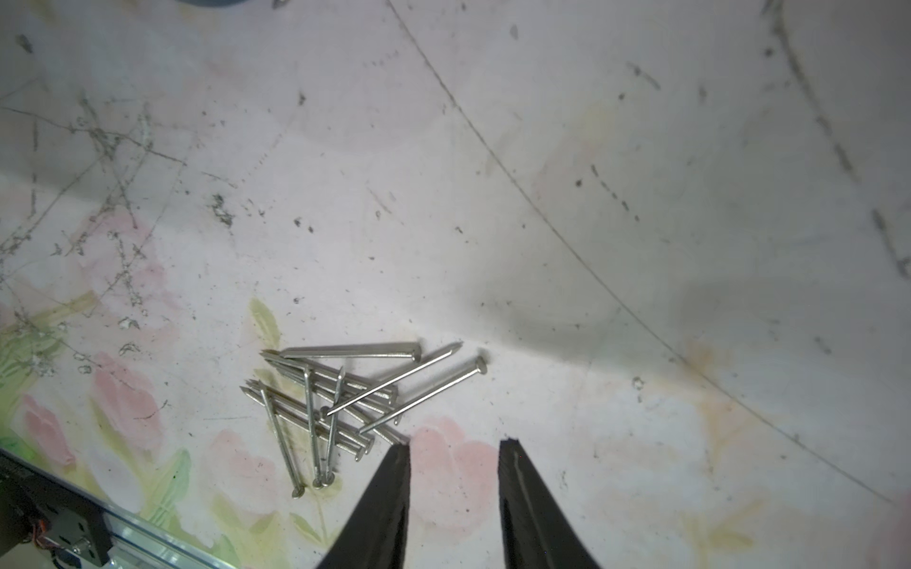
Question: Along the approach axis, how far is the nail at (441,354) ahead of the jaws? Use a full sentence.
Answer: Counting only the direction the gripper points, the nail at (441,354) is ahead of the jaw tips by 0.041 m.

